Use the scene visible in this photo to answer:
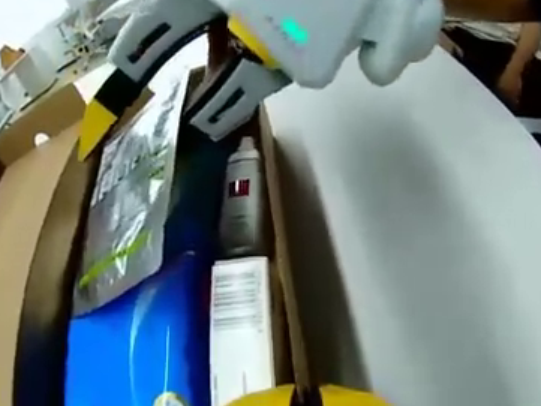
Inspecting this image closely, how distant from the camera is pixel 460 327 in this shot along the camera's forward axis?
0.160 meters

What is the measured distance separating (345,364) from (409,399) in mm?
45

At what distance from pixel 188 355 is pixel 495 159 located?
0.287m

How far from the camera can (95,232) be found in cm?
20.1

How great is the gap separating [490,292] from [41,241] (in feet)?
1.002

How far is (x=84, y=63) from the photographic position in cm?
328.4

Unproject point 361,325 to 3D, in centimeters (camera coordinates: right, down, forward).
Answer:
(5.6, 7.5, 17.8)

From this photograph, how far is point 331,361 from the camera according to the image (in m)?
0.169

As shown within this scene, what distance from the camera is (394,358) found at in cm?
16.0

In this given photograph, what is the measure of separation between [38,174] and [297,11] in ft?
0.796

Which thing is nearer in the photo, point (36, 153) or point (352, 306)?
point (352, 306)

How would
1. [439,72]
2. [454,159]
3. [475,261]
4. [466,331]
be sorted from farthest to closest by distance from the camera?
[439,72], [454,159], [475,261], [466,331]

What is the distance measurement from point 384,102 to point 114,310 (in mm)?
306

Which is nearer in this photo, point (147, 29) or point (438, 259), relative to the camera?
point (147, 29)

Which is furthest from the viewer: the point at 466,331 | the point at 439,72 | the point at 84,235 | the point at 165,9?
the point at 439,72

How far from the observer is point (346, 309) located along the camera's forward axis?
0.188 meters

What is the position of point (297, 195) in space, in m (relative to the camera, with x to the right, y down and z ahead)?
(0.022, -0.006, 0.253)

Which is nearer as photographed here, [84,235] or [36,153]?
[84,235]

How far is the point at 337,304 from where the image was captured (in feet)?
0.626

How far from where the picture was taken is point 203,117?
182 millimetres

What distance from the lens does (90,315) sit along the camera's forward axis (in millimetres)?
162

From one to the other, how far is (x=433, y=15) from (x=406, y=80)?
0.257 m

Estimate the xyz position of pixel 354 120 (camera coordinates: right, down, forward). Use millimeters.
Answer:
(80, -83, 296)
